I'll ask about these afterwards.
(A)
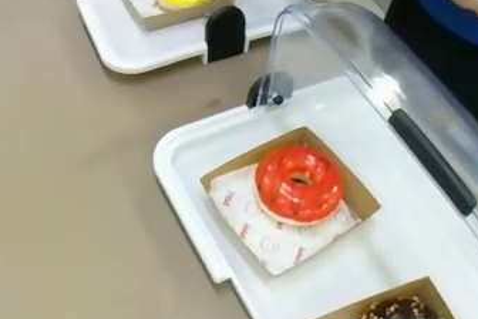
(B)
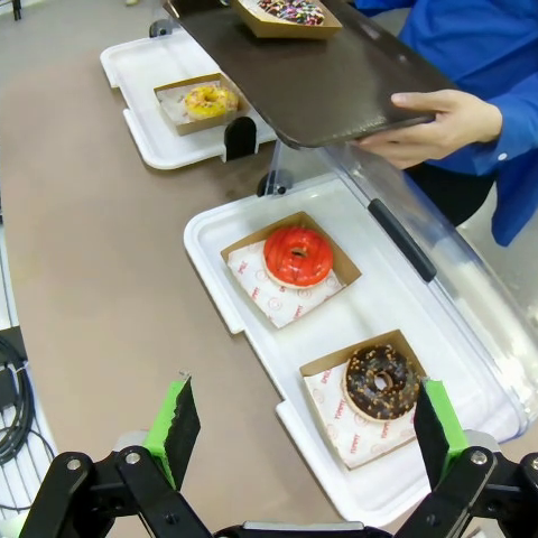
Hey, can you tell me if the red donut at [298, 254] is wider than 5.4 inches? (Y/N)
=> N.
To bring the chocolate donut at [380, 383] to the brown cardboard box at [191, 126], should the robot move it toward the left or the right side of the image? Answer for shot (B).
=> Left.
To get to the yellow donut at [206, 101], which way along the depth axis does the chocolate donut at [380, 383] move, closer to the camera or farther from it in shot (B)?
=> Farther.
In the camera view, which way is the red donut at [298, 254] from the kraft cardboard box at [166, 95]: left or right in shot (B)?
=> Right.
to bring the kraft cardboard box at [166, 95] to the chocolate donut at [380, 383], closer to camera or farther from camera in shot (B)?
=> Closer.
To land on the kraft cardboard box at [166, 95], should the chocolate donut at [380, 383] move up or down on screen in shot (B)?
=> Up.
